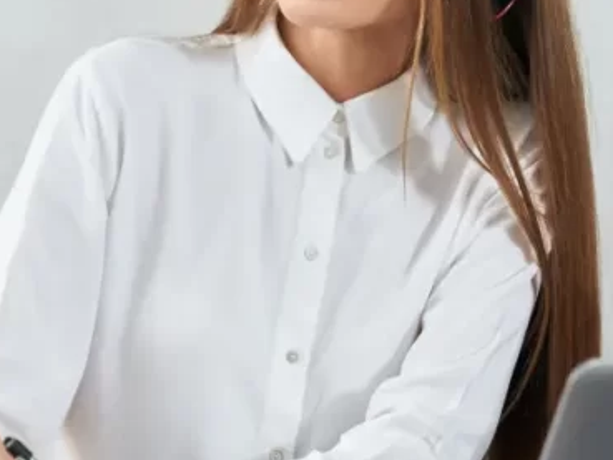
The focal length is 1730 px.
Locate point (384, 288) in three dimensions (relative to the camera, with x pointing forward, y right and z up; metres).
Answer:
(1.59, 0.07, -0.05)

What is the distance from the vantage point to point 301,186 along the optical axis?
1611mm

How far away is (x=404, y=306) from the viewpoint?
157 cm

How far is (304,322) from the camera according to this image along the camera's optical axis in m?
1.56

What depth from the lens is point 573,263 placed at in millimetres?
1560

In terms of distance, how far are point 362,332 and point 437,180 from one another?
6.6 inches

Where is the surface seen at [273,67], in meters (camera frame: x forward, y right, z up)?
(1.63, -0.03, 0.15)

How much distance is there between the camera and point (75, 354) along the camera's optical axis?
1.49 metres

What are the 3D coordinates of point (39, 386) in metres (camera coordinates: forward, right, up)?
(1.45, -0.22, -0.13)

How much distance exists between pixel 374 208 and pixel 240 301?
0.51 feet

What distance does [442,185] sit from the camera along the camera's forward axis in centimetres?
163

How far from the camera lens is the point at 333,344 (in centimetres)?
157

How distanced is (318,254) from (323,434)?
0.53 feet

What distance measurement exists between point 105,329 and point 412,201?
0.31 metres

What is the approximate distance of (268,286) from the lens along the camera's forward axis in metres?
1.58

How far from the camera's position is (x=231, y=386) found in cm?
156

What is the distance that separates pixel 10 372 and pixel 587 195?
0.54m

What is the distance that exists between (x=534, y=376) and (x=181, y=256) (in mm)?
337
